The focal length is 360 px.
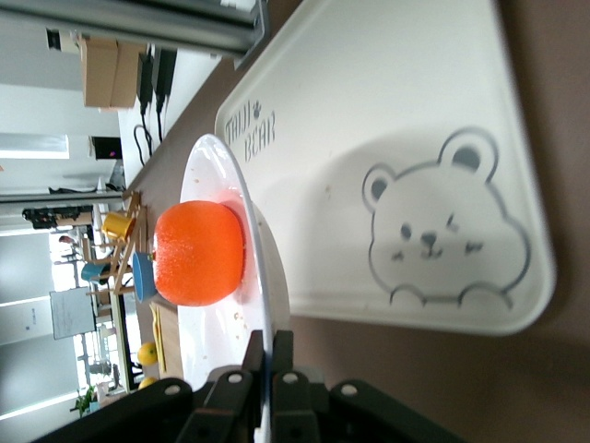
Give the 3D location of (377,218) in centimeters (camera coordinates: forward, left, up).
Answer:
(26.1, -5.9, 0.3)

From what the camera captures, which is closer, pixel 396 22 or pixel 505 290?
pixel 505 290

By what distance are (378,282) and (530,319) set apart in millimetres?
107

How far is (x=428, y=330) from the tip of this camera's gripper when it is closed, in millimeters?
121

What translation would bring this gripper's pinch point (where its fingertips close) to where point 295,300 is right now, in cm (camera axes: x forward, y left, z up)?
(20.4, -0.9, -2.0)

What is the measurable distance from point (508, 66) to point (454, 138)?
4.3cm

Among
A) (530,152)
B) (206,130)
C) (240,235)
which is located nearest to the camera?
(530,152)

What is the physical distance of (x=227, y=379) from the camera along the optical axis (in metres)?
0.12

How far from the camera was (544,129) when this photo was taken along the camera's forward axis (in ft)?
0.55

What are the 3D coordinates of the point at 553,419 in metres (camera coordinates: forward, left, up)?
(0.176, -0.127, -0.098)

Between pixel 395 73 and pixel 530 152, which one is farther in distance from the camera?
pixel 395 73

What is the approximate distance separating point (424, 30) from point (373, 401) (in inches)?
8.18

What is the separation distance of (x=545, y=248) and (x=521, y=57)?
93mm

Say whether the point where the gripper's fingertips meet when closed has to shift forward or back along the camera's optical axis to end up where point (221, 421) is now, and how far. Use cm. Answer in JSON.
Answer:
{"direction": "back", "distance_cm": 7.3}

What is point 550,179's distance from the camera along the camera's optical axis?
16.7 centimetres

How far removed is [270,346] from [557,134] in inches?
6.30

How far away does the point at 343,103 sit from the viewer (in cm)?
27.9

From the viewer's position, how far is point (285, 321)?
0.547 feet

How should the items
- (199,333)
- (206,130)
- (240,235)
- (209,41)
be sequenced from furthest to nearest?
(206,130) > (209,41) > (199,333) > (240,235)

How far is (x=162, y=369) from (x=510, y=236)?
1.01 meters

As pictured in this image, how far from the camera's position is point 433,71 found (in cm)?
21.1

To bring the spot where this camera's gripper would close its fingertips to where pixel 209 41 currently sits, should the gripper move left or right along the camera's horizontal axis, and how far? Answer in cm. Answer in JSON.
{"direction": "left", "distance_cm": 7.5}

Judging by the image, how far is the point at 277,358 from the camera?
134 mm

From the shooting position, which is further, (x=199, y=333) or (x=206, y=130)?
(x=206, y=130)

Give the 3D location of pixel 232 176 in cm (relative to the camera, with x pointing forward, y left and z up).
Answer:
(20.8, 3.8, 2.7)

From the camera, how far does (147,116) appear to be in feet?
2.95

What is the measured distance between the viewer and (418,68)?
0.719 feet
